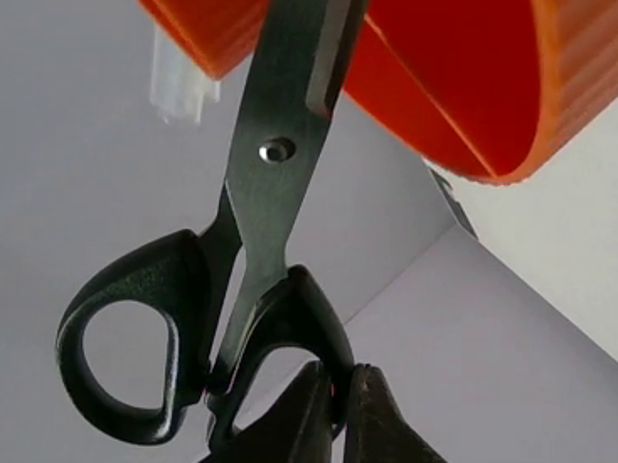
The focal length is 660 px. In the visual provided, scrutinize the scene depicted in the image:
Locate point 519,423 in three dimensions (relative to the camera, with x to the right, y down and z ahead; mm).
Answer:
(207, 188, 619)

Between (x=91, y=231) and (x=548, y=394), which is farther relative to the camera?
(x=548, y=394)

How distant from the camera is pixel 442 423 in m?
0.658

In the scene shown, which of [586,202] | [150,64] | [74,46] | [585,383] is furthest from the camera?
[585,383]

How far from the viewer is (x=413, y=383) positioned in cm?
69.7

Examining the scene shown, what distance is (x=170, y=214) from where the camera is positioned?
0.569 m

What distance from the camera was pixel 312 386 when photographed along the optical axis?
0.401 feet

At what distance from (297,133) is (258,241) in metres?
0.024

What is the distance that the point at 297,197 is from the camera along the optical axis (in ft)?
0.404

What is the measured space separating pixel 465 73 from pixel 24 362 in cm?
53.5

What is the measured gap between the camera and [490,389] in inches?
25.64

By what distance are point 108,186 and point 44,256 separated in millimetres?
75

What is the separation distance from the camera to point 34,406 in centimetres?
60.6

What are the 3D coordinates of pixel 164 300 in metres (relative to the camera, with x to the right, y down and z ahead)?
(-0.030, 0.015, 0.140)

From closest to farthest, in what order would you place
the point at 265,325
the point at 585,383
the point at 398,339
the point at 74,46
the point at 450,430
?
the point at 265,325
the point at 74,46
the point at 585,383
the point at 450,430
the point at 398,339

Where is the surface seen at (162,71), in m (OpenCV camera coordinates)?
(-0.103, -0.113, 0.497)

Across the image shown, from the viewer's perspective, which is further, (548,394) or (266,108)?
(548,394)

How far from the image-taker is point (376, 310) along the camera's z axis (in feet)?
2.515

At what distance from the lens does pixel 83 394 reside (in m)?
0.153

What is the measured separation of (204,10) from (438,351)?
61.6 cm

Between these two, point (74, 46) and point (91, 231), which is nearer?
point (74, 46)

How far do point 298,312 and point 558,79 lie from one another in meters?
0.083
